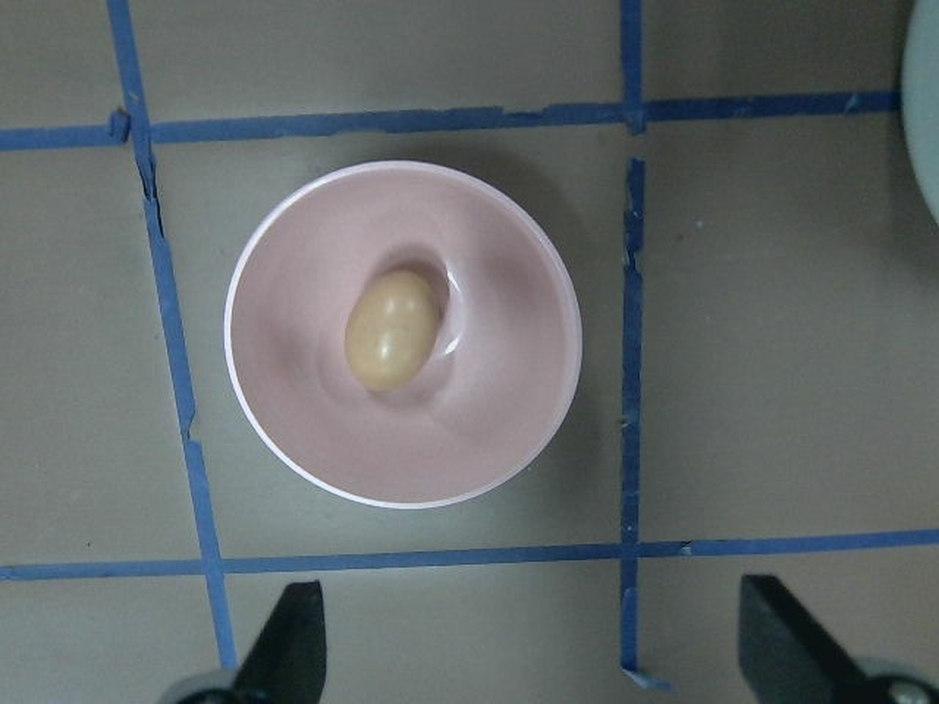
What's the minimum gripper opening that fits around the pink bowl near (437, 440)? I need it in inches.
roughly 5.9 inches
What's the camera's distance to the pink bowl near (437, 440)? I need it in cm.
Close to 33.5 centimetres.
